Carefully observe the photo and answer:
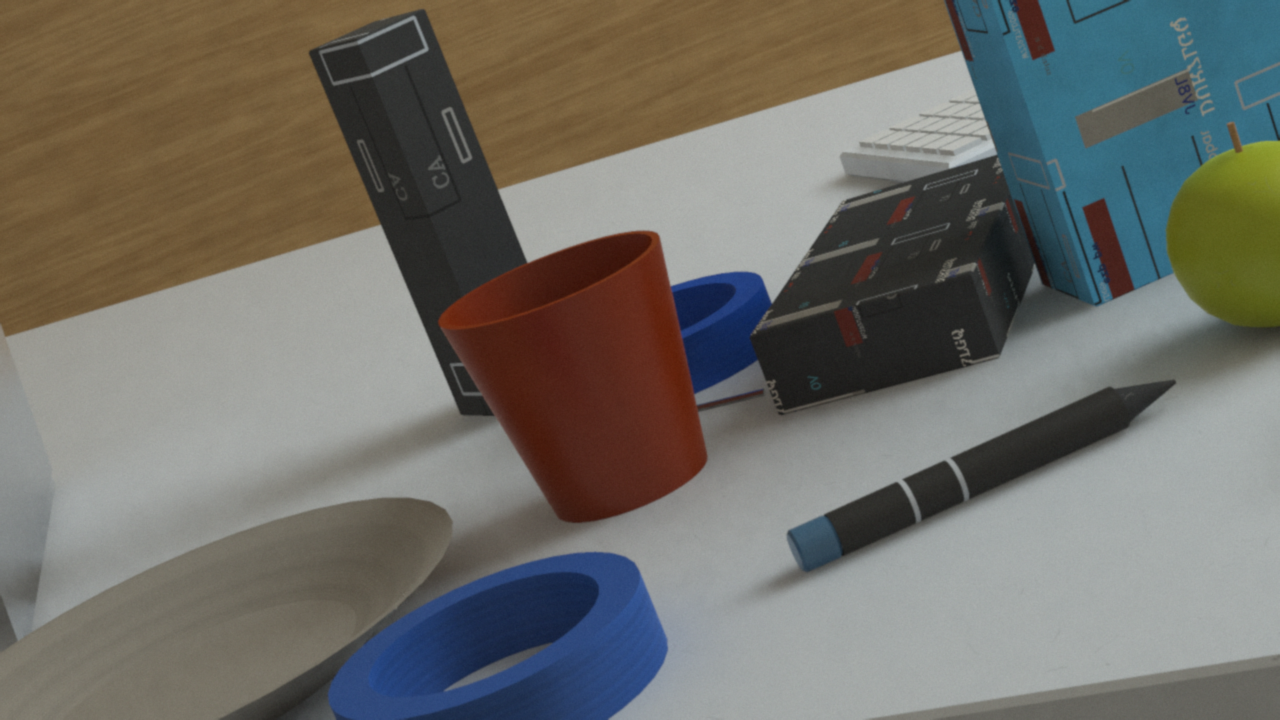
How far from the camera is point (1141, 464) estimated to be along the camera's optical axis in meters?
0.697

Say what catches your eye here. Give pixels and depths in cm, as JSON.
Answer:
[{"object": "box", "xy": [421, 172], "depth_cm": 99.6}, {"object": "cup", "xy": [587, 374], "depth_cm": 81.4}]

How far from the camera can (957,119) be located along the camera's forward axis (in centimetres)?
118.0

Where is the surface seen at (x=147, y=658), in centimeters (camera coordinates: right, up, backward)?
(-18.8, -11.4, -87.3)

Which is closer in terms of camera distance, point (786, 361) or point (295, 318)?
point (786, 361)

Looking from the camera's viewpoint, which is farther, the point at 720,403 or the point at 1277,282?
the point at 720,403

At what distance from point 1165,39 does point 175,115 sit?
9.747ft

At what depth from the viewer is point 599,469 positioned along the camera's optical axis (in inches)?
32.65

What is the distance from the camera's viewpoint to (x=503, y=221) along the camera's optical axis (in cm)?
102.0

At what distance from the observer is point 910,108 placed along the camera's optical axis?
1.342 metres

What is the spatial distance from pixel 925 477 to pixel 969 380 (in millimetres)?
125

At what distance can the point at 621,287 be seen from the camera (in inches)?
31.94

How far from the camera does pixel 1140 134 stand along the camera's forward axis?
84.8 centimetres

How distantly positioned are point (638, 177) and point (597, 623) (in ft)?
2.658

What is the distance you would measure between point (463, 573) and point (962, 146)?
399mm

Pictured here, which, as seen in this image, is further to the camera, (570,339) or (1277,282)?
(570,339)

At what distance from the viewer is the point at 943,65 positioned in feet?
4.692

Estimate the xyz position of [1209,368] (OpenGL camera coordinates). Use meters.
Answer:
(0.187, -0.003, -0.753)
